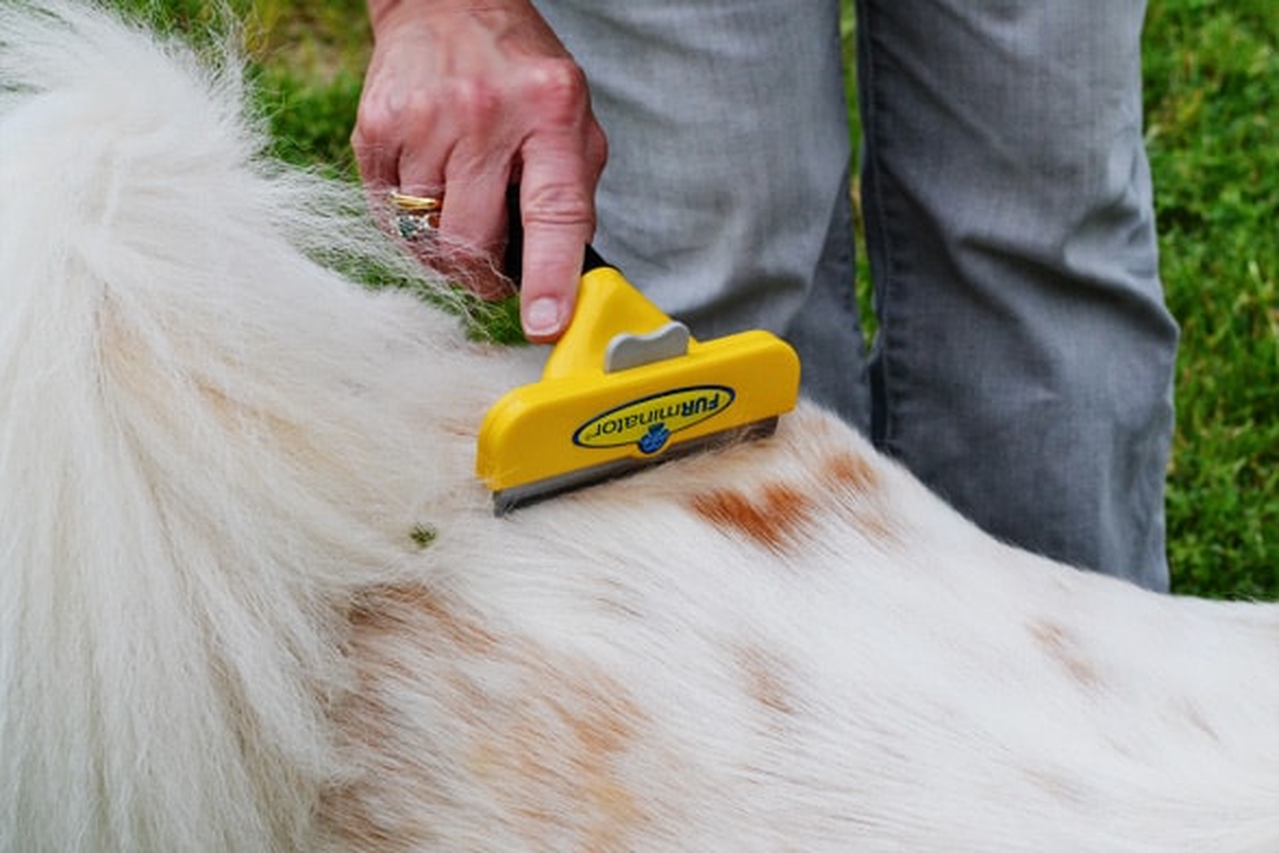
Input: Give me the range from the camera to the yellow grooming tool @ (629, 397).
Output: 33.7 inches
